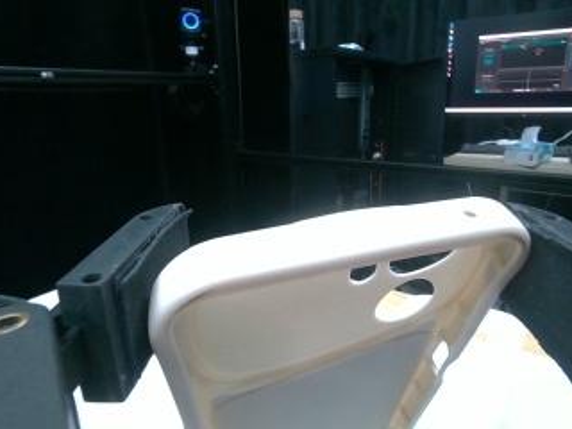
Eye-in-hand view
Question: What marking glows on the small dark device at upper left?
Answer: A blue ring

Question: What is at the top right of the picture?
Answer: It is a lit computer monitor.

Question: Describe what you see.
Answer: A gripper's two black jaws hold an off-white phone case over a bright white surface, with dark frames, curtains and a computer screen behind.

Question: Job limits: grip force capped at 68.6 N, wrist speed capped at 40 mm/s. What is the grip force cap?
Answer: 68.6 N

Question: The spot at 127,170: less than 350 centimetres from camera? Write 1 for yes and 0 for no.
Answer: 1

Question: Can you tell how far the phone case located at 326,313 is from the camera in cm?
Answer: 9

